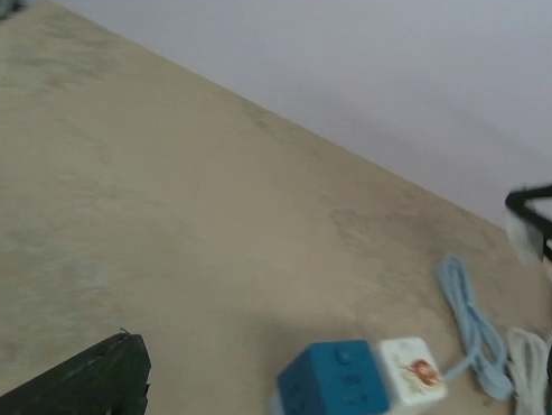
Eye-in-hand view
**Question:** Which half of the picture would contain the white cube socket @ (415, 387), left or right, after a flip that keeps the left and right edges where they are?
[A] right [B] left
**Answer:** [A] right

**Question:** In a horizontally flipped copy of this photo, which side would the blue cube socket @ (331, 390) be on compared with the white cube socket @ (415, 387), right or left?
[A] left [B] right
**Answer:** [B] right

